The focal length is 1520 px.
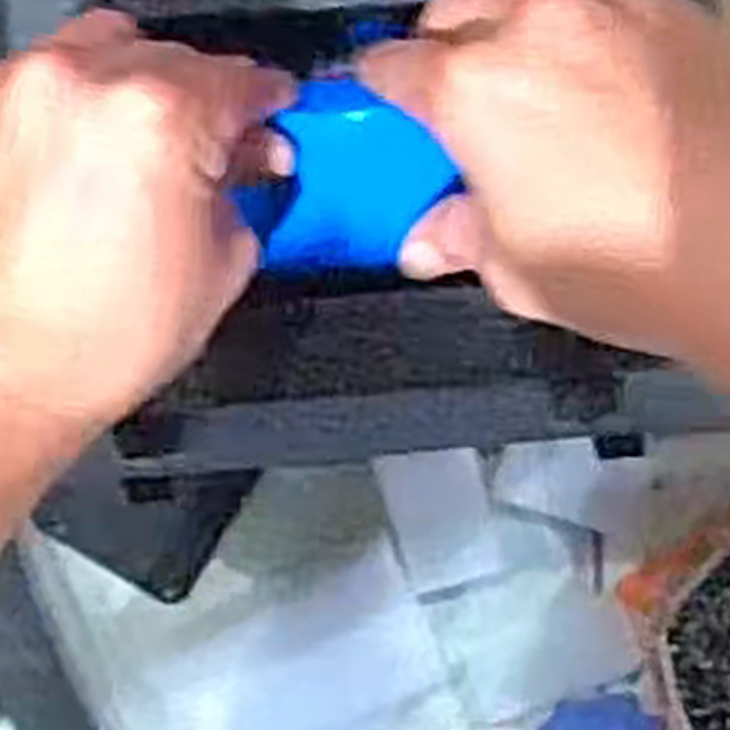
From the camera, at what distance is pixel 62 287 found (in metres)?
0.369

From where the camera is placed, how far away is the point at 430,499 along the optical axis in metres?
0.754

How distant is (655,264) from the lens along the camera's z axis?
34.4cm

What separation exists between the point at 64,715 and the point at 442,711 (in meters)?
0.184

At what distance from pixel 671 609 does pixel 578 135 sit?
42.5 centimetres

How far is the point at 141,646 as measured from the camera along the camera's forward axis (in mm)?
760

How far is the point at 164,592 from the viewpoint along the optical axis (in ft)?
2.581

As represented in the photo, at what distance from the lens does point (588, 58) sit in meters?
0.354

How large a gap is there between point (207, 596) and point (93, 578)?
5.6cm

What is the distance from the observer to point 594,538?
773 mm

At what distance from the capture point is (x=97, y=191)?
364 millimetres

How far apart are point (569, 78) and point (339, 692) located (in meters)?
0.481

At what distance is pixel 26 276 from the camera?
367 millimetres

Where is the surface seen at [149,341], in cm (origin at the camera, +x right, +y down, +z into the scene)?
(-5.2, -0.6, 38.1)

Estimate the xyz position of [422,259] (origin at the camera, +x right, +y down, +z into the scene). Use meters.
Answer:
(0.017, -0.031, 0.444)

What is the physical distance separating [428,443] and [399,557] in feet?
0.195

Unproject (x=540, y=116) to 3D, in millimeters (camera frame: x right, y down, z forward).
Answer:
(42, -59, 357)
